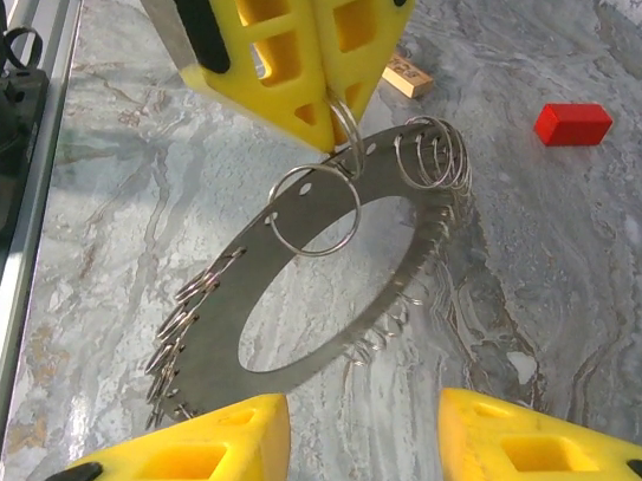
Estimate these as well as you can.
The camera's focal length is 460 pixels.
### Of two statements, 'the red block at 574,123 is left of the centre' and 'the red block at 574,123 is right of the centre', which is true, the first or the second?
The second

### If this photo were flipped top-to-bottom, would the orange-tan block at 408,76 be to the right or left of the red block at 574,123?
Left

